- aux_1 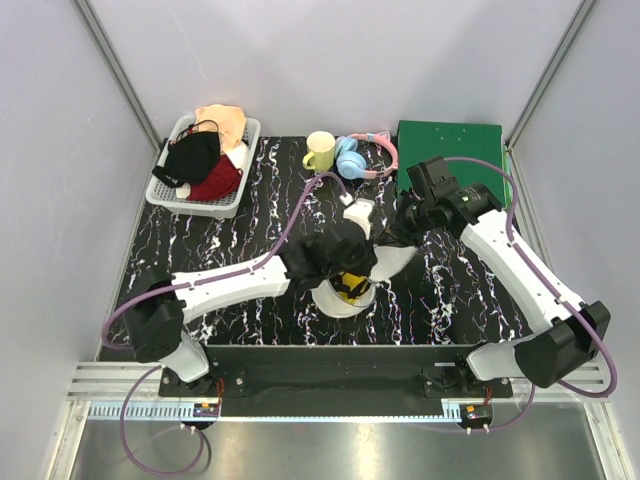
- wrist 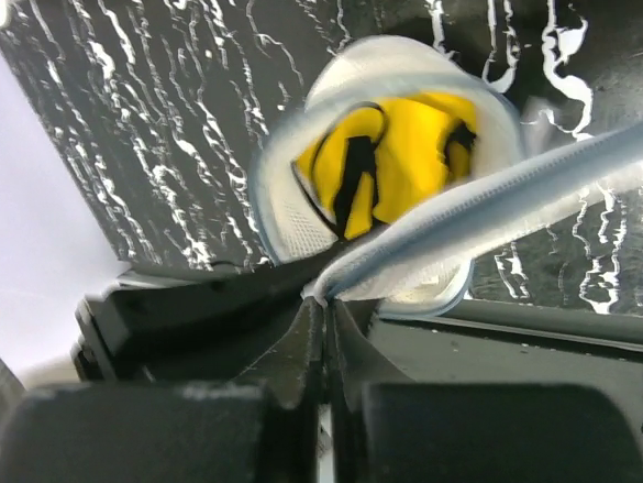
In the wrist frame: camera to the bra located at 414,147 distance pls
11.3 inches
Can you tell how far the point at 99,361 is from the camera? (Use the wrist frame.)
5.7 inches
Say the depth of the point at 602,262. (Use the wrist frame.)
11.9 inches
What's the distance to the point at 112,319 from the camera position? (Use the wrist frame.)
5.7 inches
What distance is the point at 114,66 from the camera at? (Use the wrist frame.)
19.6 inches
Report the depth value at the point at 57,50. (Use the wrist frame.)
21.4 inches
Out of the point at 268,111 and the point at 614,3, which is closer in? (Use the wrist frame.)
The point at 614,3
